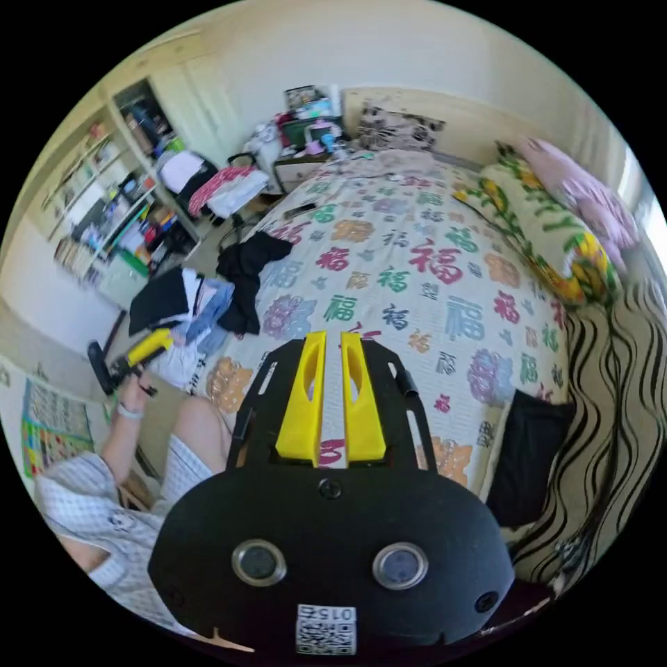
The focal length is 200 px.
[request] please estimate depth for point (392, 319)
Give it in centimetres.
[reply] The depth is 61.2 cm.
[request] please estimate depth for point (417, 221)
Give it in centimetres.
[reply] The depth is 79.5 cm.
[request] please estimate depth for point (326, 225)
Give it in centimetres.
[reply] The depth is 87.1 cm.
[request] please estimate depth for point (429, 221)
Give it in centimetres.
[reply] The depth is 78.7 cm.
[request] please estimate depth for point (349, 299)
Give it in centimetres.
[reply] The depth is 66.9 cm.
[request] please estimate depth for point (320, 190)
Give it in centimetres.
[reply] The depth is 105.4 cm.
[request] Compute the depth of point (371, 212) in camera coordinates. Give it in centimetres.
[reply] 87.3 cm from the camera.
